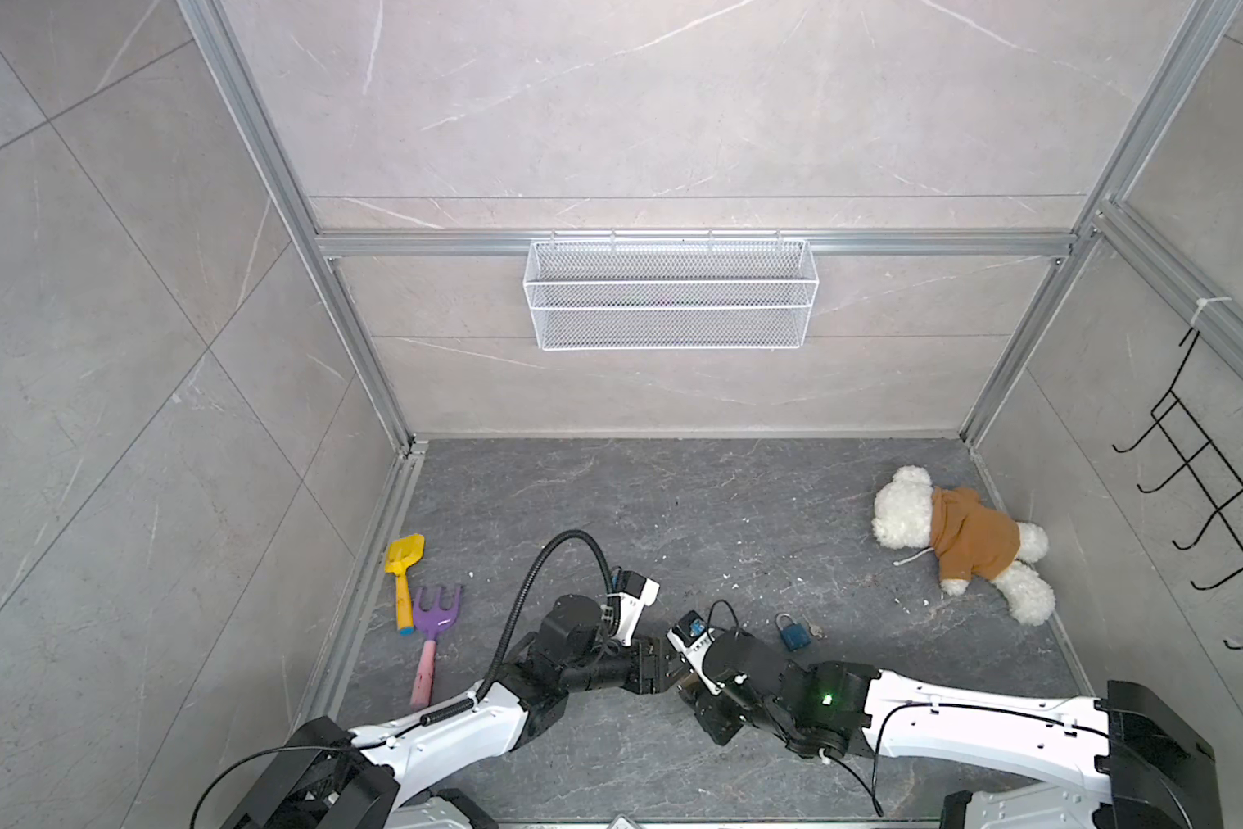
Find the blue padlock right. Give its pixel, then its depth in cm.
(796, 636), 94.5 cm
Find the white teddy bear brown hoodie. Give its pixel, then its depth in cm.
(969, 538), 97.8 cm
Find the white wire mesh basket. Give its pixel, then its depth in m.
(770, 309), 1.013 m
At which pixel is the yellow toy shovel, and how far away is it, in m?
(405, 552), 1.033 m
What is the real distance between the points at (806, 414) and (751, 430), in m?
0.119
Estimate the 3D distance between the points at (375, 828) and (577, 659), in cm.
27.8
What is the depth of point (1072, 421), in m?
1.003
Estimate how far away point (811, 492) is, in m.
1.141
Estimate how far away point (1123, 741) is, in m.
0.490
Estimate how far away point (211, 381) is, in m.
0.745
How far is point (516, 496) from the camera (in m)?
1.139
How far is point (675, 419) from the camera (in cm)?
123.8
